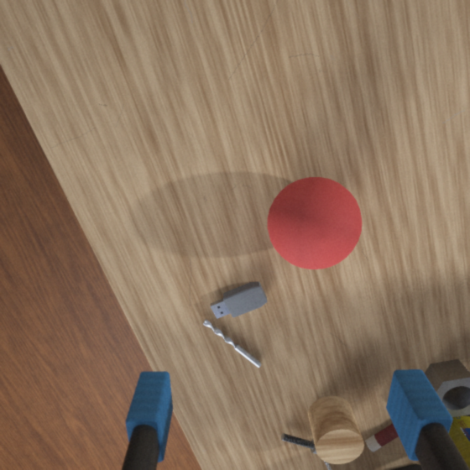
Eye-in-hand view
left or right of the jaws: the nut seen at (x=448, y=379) right
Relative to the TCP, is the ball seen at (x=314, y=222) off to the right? yes
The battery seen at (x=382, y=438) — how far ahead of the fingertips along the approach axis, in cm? 13.8 centimetres
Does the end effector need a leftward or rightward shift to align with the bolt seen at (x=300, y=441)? right
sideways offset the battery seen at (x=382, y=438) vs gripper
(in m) right by 0.114 metres
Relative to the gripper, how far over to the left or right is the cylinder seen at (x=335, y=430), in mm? right by 63 millimetres
